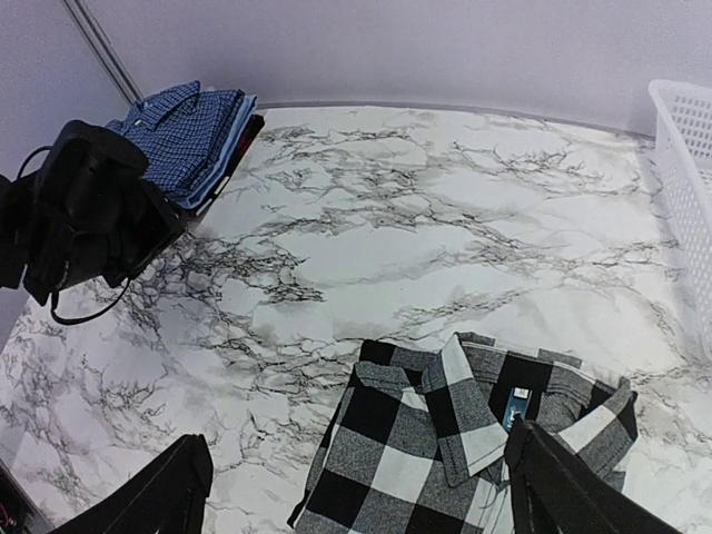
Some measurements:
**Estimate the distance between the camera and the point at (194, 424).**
Its depth is about 34.0 centimetres.

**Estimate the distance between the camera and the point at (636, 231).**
Its depth is about 33.8 centimetres.

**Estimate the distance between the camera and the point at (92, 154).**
Its depth is about 20.8 centimetres.

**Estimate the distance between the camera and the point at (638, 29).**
Its depth is about 30.5 centimetres.

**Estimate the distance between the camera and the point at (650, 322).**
Its depth is about 28.6 centimetres.

